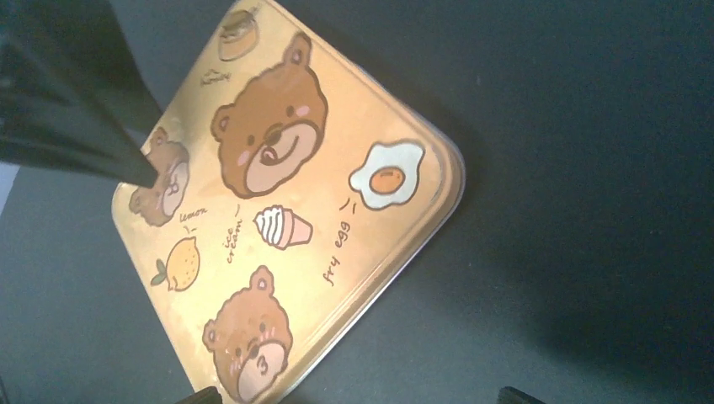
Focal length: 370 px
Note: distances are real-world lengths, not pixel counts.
The estimated distance from the spot at (444, 279) to the spot at (322, 276) is 5 cm.
The estimated distance from the spot at (537, 316) to the spot at (252, 18) is 20 cm.
The estimated distance from the spot at (481, 377) to the spot at (285, 326) is 9 cm.
Seen from the camera, of the spot at (444, 279) and the spot at (252, 18) the further one is the spot at (252, 18).
